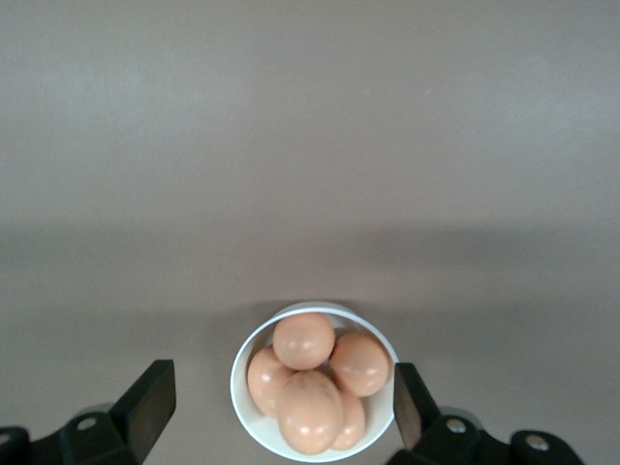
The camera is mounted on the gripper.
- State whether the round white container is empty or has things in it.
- The white container is filled with several brown eggs.
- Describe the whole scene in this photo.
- A white bowl holding several brown eggs sits on a plain, smooth grey surface near the bottom of the view. The two black fingers of a gripper reach in from the lower left and lower right, on either side of the bowl. The rest of the surface is bare, with soft shadows across it.
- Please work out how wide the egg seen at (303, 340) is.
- 0.042m
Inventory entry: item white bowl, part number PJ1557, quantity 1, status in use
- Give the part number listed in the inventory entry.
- The part number listed is PJ1557.
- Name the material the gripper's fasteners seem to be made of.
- Metal
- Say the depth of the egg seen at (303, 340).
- 0.243m
